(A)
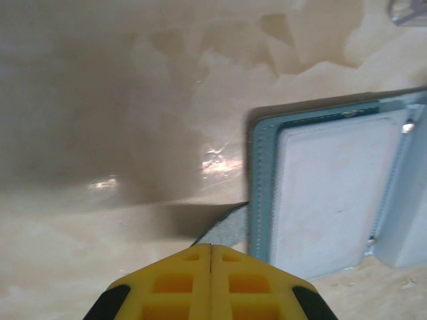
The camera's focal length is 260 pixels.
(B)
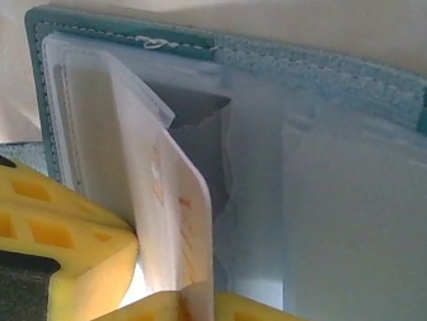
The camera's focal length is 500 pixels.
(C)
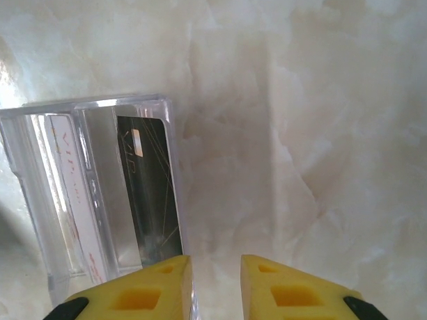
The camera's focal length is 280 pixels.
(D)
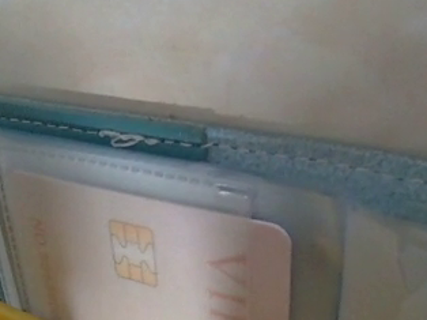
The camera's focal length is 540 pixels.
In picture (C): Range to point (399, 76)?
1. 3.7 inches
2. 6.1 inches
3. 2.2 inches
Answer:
2
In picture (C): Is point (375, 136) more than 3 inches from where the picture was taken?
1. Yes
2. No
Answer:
1
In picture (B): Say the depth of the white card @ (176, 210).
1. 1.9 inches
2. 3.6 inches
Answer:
2
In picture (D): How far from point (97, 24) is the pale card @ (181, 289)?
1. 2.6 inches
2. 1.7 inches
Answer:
2
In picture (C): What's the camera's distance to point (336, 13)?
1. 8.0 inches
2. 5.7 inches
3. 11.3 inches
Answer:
2
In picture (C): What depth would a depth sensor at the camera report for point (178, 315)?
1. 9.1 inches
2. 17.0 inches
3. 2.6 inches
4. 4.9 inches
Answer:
3
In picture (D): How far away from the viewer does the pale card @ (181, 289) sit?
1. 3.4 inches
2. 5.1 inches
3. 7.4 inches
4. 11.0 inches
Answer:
1
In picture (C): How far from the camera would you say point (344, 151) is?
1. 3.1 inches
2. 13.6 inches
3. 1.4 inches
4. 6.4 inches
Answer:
4
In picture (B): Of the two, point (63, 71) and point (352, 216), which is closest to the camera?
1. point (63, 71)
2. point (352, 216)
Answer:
2
